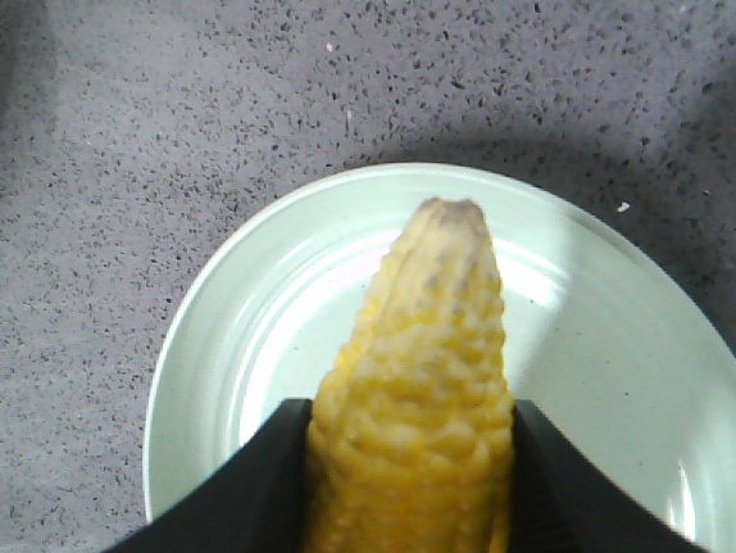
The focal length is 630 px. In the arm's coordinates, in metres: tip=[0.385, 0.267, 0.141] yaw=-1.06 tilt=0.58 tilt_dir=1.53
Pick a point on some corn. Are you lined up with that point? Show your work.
Corn: at (412, 436)
Where the gripper would land: (411, 443)
Offset right in the image ≈ 0.009 m
Offset up in the image ≈ 0.008 m
Image right, in the arm's axes = (cos(yaw), sin(yaw)) = (cos(-1.06), sin(-1.06)) = (0.489, -0.872)
Image up, in the arm's axes = (-sin(yaw), cos(yaw)) = (0.872, 0.489)
Move = offset right × image right + offset up × image up = 0.009 × (0.489, -0.872) + 0.008 × (0.872, 0.489) = (0.011, -0.004) m
Target = tip + move = (0.385, 0.267) + (0.011, -0.004) = (0.396, 0.263) m
Distance to move = √(0.011² + (-0.004)²) = 0.012 m
Lined up (within 0.02 m)? 0.012 < 0.02, so yes
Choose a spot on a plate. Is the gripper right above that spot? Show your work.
Plate: at (610, 349)
Where the gripper would land: (411, 443)
Offset right in the image ≈ 0.023 m
Offset up in the image ≈ 0.011 m
Image right, in the arm's axes = (cos(yaw), sin(yaw)) = (cos(-1.06), sin(-1.06)) = (0.489, -0.872)
Image up, in the arm's axes = (-sin(yaw), cos(yaw)) = (0.872, 0.489)
Move = offset right × image right + offset up × image up = 0.023 × (0.489, -0.872) + 0.011 × (0.872, 0.489) = (0.021, -0.015) m
Target = tip + move = (0.385, 0.267) + (0.021, -0.015) = (0.406, 0.252) m
Distance to move = √(0.021² + (-0.015)²) = 0.026 m
Lined up (within 0.02 m)? 0.026 ≥ 0.02, so no
